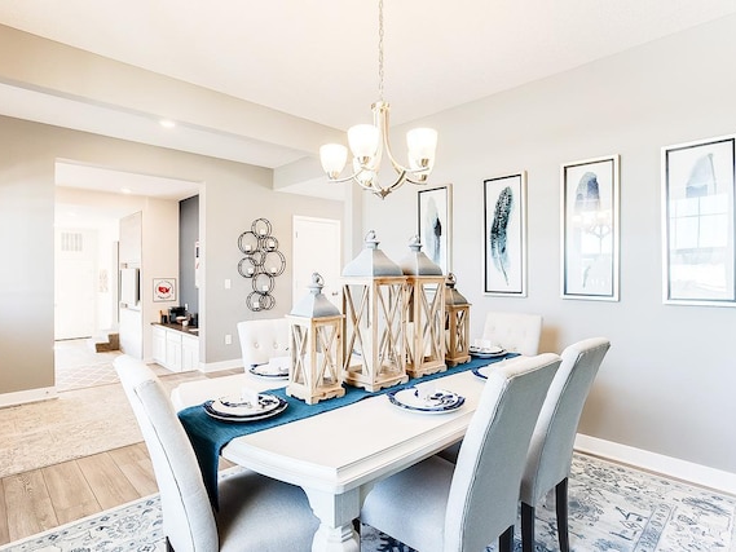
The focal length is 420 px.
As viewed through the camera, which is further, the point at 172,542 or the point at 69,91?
the point at 69,91

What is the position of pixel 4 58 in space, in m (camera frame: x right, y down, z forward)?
(-2.10, -1.25, 2.38)

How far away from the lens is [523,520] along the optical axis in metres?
1.62

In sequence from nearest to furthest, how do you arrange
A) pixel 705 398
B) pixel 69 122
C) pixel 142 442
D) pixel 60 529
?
pixel 60 529
pixel 705 398
pixel 142 442
pixel 69 122

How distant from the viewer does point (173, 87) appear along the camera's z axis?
3065mm

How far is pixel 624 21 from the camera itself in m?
2.40

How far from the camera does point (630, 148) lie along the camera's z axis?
2.70 meters

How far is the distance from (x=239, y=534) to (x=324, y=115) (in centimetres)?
340

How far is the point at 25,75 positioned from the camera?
245cm

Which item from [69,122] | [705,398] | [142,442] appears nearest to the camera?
[705,398]

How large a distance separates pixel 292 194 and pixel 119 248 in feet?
11.8

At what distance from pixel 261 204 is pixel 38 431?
11.4 ft

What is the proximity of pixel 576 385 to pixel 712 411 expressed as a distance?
59.3 inches

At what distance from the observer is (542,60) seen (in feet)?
9.29

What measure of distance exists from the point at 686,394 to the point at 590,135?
1744 millimetres

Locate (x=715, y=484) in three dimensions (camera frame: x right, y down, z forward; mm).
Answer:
(1961, 1175, 2394)

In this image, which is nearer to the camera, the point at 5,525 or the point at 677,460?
the point at 5,525

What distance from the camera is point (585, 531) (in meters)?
1.99

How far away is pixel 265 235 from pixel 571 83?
404cm

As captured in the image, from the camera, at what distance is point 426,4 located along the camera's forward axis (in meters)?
2.25

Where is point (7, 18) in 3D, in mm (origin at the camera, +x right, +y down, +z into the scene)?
(-2026, -1444, 2310)

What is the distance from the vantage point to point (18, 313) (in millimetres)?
3805
